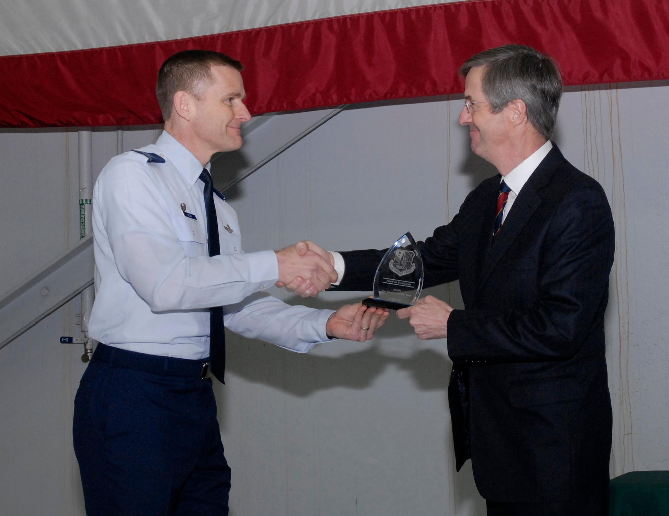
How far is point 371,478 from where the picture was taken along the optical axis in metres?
3.29

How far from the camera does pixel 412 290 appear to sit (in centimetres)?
207

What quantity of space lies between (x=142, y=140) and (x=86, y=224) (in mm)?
563

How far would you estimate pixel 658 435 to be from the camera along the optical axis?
2.96m

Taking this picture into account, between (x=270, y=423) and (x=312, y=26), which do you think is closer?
(x=312, y=26)

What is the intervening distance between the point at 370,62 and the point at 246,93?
573 millimetres

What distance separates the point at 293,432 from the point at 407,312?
67.5 inches

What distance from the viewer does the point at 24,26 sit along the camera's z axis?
3053mm

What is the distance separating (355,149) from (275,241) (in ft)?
2.15

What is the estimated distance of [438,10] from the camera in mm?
2592

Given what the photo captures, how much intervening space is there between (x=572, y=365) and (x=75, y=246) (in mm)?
2552

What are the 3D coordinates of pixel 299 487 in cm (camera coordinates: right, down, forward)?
(-19, 123, 339)

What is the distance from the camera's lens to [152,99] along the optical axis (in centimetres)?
294

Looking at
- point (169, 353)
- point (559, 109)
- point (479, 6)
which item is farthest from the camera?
point (559, 109)

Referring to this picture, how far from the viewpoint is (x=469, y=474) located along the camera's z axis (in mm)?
3168

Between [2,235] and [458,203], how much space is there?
259 cm

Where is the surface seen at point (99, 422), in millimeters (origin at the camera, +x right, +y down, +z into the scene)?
(-656, 459, 1762)

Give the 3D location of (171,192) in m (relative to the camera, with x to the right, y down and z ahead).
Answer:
(-0.50, -0.20, 1.93)

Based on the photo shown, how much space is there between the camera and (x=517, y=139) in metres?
1.92

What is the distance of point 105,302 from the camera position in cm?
186

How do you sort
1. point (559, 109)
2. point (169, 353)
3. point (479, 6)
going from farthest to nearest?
point (559, 109) > point (479, 6) > point (169, 353)

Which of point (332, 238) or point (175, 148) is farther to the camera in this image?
point (332, 238)

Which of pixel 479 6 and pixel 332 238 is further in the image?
pixel 332 238
